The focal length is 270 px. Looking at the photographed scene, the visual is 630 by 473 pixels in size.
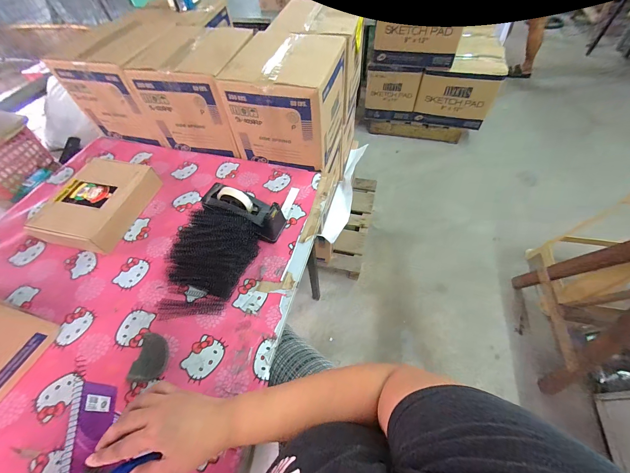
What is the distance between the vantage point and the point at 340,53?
2.473ft

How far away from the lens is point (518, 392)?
1.124 meters

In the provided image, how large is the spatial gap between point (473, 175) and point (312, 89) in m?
1.501

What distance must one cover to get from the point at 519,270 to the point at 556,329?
38.5cm

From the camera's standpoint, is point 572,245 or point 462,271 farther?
point 462,271

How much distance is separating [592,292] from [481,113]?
45.83 inches

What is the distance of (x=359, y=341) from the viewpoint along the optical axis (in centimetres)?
121.4

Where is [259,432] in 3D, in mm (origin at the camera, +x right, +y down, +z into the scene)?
(-66, 232, 314)

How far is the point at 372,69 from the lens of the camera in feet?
5.496

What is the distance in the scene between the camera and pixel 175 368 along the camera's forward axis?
1.753ft

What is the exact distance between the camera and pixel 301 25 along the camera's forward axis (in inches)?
31.69

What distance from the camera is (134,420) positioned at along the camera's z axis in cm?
30.6

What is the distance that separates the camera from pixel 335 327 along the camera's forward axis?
1251 millimetres

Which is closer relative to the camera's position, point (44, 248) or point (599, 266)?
point (44, 248)

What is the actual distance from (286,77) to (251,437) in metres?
0.713

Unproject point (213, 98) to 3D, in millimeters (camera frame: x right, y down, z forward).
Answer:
(-285, -386, 747)

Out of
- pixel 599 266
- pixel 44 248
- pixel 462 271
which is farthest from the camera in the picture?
pixel 462 271

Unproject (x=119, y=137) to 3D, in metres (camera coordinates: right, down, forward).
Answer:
(-0.732, -0.369, 0.995)

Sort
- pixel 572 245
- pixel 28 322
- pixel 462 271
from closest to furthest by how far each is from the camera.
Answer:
pixel 28 322 < pixel 572 245 < pixel 462 271

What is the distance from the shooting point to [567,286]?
1.151 meters

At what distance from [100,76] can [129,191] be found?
0.363 meters

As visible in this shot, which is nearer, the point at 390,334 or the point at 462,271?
the point at 390,334

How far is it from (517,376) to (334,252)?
0.965 meters
